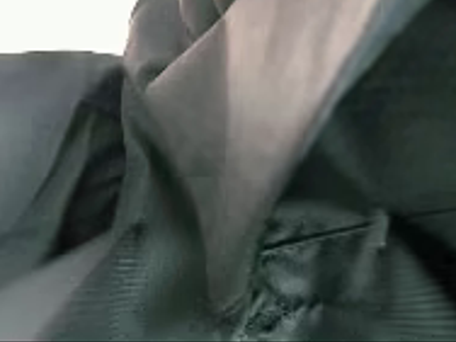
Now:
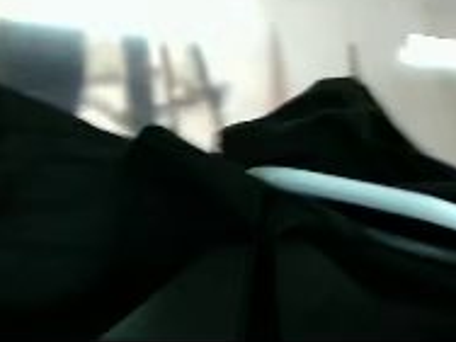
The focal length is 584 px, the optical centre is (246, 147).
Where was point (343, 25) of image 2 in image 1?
out of view
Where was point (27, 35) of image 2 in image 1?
out of view
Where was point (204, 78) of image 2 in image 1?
out of view
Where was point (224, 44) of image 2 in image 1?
out of view
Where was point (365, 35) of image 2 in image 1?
out of view
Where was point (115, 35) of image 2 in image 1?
out of view
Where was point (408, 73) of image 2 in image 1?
out of view
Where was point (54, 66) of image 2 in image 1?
out of view
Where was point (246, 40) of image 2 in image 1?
out of view
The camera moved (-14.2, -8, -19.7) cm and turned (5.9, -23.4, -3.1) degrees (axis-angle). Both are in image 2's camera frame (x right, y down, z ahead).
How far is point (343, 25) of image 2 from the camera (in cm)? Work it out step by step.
Same point in image 1: out of view, so can't triangulate
Depth: about 42.7 cm
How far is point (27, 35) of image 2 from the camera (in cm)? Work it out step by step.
Same point in image 1: out of view, so can't triangulate
Depth: about 33.2 cm
